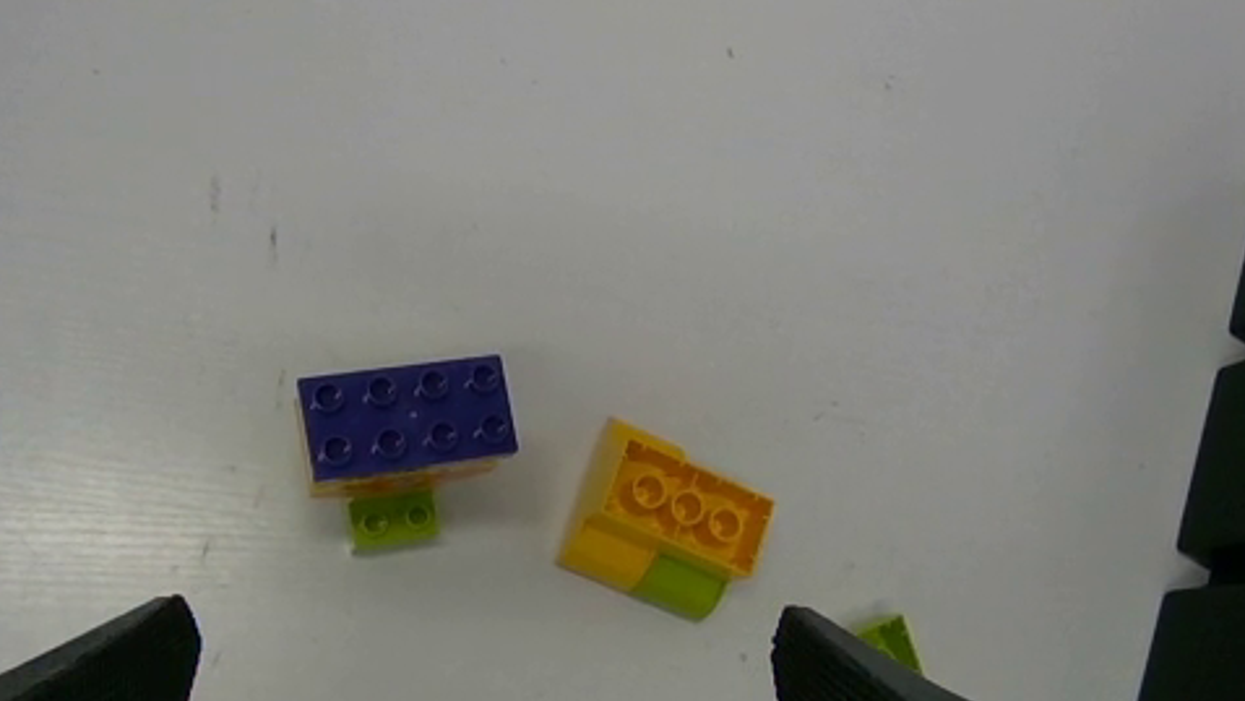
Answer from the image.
Which way should the lime green brick at (x=394, y=519) slide to get closer to the centre of the photo, right or left? right
If the blue-purple lego at (x=394, y=420) is the target, which direction of camera turn would worsen the aim, left or right? right
